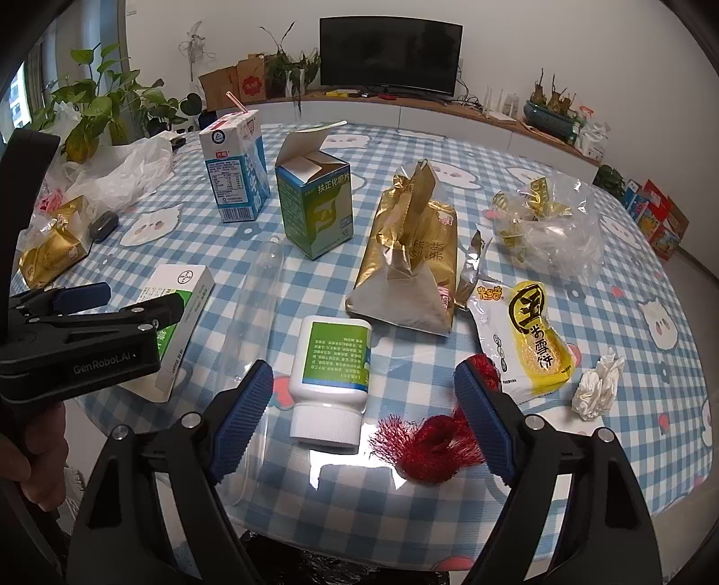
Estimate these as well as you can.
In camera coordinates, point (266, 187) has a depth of 29.5 cm.
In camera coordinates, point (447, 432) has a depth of 13.5 cm.
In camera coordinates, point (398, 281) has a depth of 15.3 cm.
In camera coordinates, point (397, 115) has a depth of 116.4 cm.
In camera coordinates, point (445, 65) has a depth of 100.6 cm.
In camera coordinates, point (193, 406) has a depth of 15.0 cm.
